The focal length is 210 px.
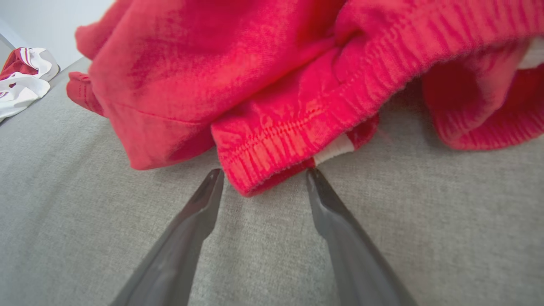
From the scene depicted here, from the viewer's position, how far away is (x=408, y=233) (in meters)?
0.073

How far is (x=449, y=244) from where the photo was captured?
0.223ft

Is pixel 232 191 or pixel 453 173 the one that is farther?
pixel 232 191

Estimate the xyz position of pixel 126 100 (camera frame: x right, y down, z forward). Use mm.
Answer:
(-65, -31, 92)

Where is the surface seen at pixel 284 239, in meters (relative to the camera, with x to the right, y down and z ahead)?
(0.005, 0.029, 0.085)

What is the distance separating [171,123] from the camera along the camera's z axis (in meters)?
0.089

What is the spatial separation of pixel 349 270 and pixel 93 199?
16.1cm

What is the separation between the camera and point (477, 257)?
6.4 cm

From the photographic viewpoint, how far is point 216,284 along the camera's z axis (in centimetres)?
8.6

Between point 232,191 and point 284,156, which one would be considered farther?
point 232,191

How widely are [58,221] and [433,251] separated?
215 mm

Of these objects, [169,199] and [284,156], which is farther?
[169,199]

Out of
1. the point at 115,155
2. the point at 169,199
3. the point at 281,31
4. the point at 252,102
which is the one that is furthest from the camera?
the point at 115,155

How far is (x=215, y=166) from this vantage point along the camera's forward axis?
0.116 m

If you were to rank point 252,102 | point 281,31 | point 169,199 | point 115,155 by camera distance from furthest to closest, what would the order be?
point 115,155 → point 169,199 → point 252,102 → point 281,31

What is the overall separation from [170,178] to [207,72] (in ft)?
0.222

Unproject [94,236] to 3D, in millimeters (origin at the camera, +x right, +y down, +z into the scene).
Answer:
(-106, 40, 121)

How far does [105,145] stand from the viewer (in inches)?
6.53

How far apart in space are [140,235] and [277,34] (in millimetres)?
114

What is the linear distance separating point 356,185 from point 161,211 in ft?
0.327

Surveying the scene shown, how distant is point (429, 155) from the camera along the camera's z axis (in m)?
0.085

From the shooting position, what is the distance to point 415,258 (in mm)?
69
